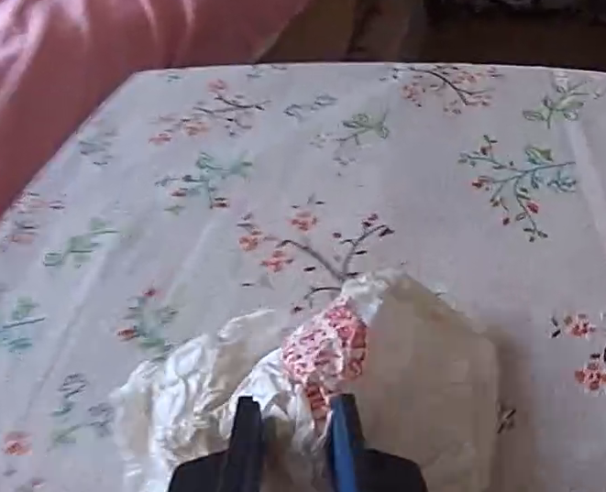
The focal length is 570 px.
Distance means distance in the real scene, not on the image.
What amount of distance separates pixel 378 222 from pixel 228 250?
58 mm

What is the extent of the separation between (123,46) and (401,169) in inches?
9.90

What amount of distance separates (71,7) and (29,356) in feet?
0.989

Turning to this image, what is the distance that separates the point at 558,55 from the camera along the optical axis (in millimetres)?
1047

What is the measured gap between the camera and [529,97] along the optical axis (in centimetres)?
24.5

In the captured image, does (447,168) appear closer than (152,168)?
Yes

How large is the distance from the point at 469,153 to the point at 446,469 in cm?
14.4

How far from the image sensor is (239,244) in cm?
21.8

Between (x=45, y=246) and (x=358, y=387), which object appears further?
(x=45, y=246)

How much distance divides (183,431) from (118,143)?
0.675 feet

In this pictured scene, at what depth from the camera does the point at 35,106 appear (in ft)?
1.058

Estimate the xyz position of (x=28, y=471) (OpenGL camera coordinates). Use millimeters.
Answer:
(-94, -76, -166)

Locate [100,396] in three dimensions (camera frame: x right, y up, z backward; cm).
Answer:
(-7.0, -5.2, -18.2)

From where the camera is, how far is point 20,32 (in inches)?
14.42

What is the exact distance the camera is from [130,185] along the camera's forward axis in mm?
262

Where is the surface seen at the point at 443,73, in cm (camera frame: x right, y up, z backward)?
(7.1, 8.8, -27.2)

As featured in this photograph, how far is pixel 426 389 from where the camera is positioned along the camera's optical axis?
0.128m

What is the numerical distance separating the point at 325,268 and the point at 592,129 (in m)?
0.134

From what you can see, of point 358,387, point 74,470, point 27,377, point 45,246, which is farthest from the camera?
point 45,246

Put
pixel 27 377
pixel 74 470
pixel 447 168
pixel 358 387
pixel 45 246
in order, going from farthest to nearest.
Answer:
1. pixel 45 246
2. pixel 447 168
3. pixel 27 377
4. pixel 74 470
5. pixel 358 387

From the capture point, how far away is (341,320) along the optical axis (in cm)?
13.0

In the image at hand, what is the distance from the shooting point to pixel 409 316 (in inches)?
5.31
